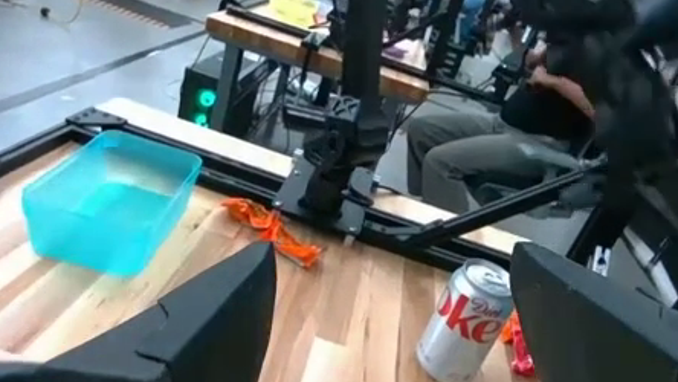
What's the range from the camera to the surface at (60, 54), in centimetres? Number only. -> 331.9
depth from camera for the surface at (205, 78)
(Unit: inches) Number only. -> 86.0
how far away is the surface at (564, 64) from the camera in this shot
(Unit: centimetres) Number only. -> 44.6
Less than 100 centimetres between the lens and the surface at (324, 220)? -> Yes
